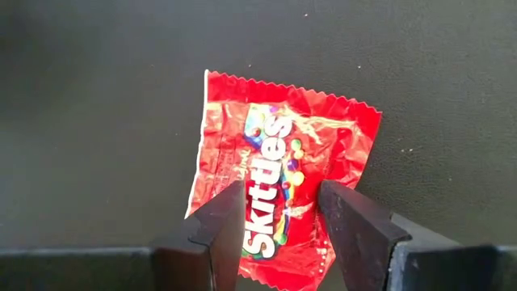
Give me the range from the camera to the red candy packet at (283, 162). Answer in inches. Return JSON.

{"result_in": 4.1}

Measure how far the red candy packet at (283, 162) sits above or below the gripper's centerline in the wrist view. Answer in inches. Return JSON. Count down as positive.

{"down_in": -0.5}

